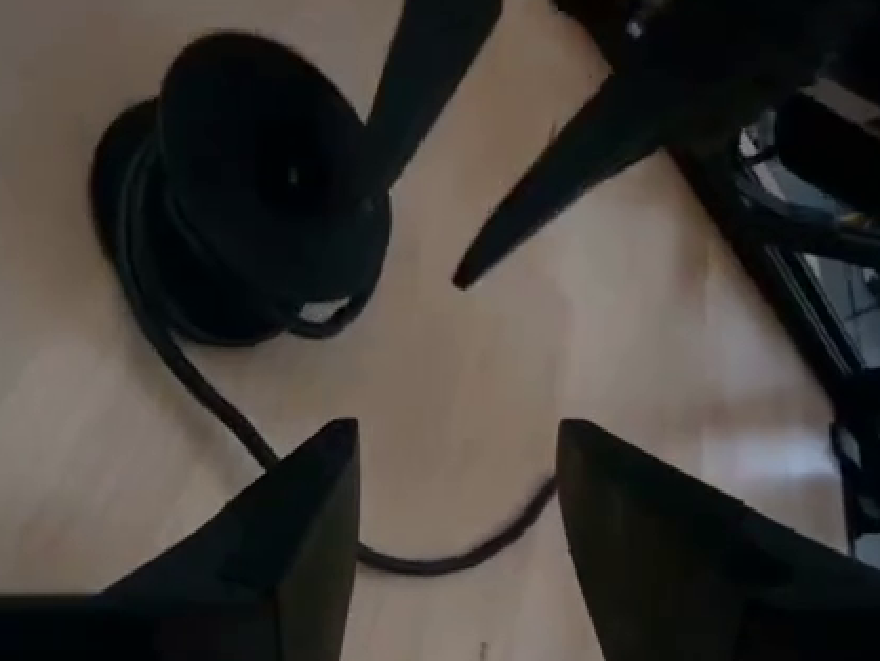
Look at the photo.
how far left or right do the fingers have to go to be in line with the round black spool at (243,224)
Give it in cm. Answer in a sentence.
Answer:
Taken left-right from the claw, the round black spool at (243,224) is located 4.4cm to the left.
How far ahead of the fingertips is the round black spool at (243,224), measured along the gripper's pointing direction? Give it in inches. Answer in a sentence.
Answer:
The forward offset of the round black spool at (243,224) from the gripper's fingertips along the approach axis is 2.1in.
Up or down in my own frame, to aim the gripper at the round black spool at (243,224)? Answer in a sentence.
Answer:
In the tool frame, the vertical direction toward the round black spool at (243,224) is up.
